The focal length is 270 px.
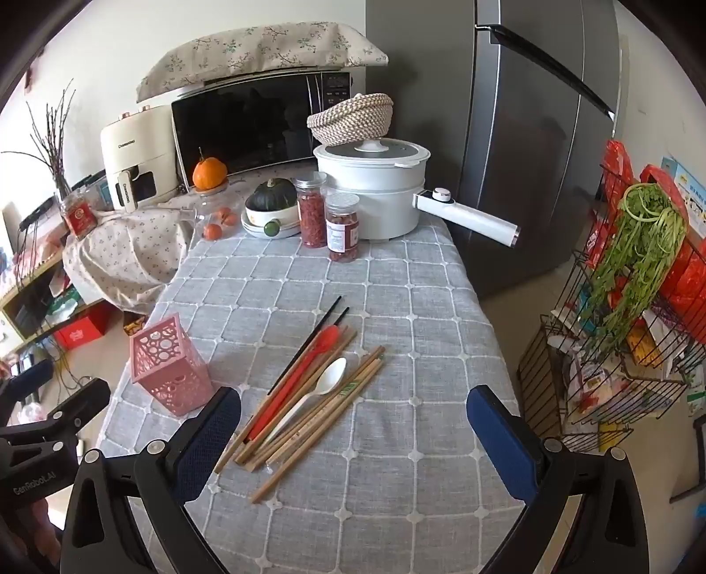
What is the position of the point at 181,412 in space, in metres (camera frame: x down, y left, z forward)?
(0.131, 0.223, 0.279)

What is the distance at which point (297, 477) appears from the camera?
0.803ft

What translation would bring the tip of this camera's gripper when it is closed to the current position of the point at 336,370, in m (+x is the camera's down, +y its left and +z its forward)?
(0.037, 0.024, 0.198)

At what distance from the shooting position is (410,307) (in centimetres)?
41.7

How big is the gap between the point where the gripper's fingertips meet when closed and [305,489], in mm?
189

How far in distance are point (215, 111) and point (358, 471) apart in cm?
72.8

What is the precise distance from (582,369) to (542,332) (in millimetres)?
191

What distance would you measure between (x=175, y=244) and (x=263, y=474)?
0.650 metres

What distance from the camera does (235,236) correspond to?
0.569 m

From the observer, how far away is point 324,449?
268 mm

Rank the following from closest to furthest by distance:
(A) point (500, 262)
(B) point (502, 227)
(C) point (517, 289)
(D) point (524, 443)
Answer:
1. (D) point (524, 443)
2. (B) point (502, 227)
3. (A) point (500, 262)
4. (C) point (517, 289)

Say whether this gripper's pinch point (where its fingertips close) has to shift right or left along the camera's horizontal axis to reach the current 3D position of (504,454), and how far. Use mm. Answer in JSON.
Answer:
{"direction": "right", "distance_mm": 48}

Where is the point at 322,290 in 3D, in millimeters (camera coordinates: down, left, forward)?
(-33, 53, 446)

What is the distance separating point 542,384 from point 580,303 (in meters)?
0.199

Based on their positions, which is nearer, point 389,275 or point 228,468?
point 228,468

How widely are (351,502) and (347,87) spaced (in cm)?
80.4

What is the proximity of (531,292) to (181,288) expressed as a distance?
1.107 m

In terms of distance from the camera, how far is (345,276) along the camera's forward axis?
0.470 metres

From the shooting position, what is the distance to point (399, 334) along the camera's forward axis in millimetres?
382

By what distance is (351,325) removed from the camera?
396 mm

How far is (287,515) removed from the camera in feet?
0.694

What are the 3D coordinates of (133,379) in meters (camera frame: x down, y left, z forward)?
(0.072, 0.234, 0.210)

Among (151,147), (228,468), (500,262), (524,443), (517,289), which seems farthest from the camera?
(517,289)

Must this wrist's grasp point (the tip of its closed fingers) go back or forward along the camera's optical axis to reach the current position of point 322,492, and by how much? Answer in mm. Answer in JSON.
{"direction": "forward", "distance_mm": 103}

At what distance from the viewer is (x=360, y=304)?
1.392 feet

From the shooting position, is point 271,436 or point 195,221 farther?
point 195,221

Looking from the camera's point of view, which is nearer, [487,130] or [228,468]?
[228,468]
